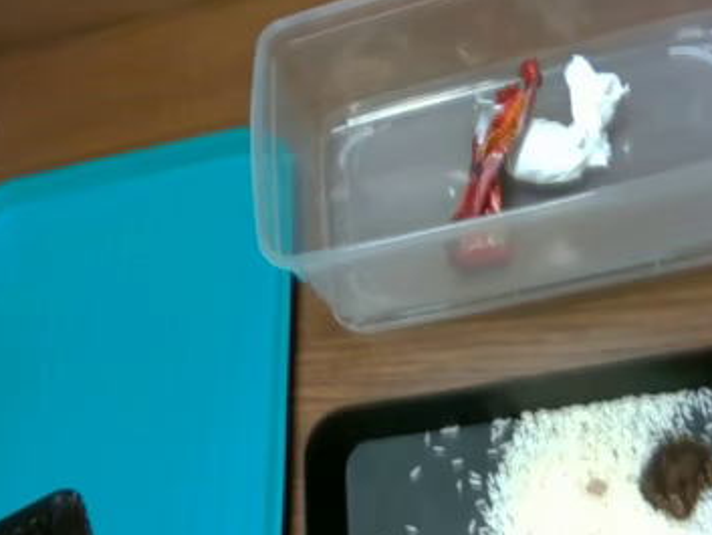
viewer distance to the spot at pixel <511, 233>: 13 inches
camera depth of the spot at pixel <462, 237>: 13 inches
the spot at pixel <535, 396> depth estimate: 14 inches
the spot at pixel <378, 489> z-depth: 14 inches
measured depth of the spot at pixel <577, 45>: 18 inches
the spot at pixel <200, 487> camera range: 16 inches
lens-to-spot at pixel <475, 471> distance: 14 inches
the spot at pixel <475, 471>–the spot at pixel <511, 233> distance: 5 inches
